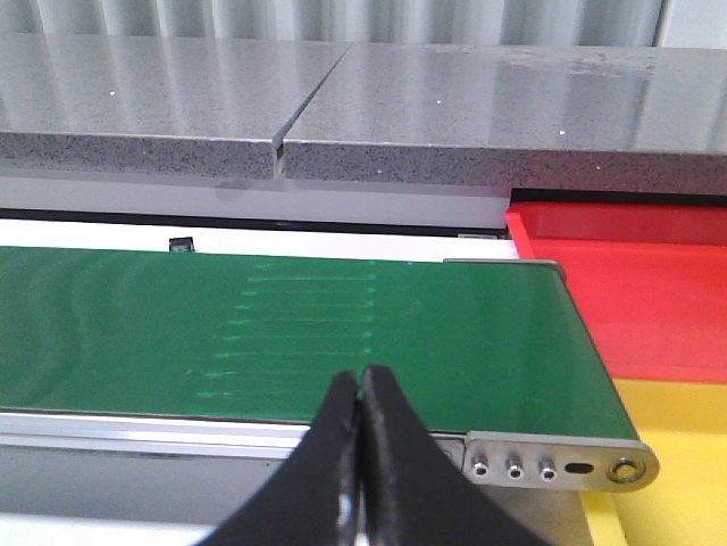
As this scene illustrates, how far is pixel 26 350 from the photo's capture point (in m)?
0.290

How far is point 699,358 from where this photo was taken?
403 mm

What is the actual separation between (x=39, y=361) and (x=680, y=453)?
0.349m

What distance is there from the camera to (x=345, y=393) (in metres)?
0.100

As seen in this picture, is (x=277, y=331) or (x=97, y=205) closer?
(x=277, y=331)

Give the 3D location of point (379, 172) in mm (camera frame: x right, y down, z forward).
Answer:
(19, -82, 523)

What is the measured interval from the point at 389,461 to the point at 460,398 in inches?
7.45

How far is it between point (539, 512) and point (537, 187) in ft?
1.073

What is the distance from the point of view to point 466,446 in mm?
240

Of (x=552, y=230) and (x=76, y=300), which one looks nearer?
(x=76, y=300)

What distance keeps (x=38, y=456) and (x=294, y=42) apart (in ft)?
2.941

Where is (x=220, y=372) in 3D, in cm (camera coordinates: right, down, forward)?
(-6.8, 5.5, 27.5)

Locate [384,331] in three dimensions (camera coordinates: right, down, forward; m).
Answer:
(0.014, 0.039, 0.305)

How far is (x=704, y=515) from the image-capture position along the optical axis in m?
0.285

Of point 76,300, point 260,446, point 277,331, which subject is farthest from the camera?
point 76,300

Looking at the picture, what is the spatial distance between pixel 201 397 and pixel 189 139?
12.57 inches

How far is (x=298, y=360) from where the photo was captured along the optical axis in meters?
0.283

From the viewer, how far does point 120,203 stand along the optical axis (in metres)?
0.567

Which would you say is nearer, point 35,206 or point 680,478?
point 680,478

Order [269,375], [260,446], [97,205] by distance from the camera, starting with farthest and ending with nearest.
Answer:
[97,205]
[269,375]
[260,446]

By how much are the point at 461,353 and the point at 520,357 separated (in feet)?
0.097

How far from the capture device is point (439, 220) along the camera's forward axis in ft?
1.832

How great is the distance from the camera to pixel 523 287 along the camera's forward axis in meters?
0.345
